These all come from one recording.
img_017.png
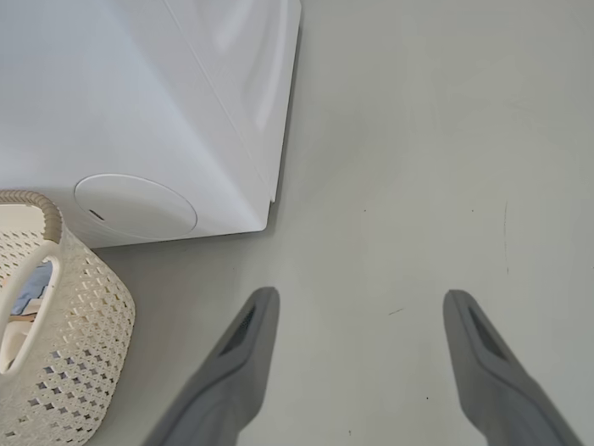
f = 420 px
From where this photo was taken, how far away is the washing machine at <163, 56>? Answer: Roughly 26.7 cm.
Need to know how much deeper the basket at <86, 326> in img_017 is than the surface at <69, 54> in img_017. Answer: Roughly 8.8 cm.
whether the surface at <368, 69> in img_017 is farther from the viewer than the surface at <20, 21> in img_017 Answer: Yep.
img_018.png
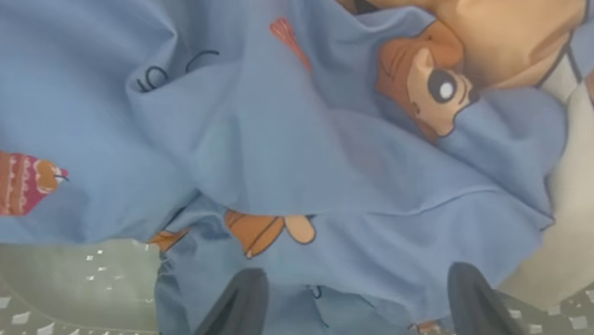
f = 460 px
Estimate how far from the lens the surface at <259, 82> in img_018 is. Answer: Roughly 11.4 cm.
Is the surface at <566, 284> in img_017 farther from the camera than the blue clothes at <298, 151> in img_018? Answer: Yep.
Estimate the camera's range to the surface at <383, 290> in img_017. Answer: Roughly 35.3 cm.
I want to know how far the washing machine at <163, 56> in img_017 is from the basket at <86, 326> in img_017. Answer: Roughly 22.1 cm.
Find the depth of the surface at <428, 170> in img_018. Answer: Roughly 10.5 cm.
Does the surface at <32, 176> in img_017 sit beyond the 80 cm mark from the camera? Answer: Nope.
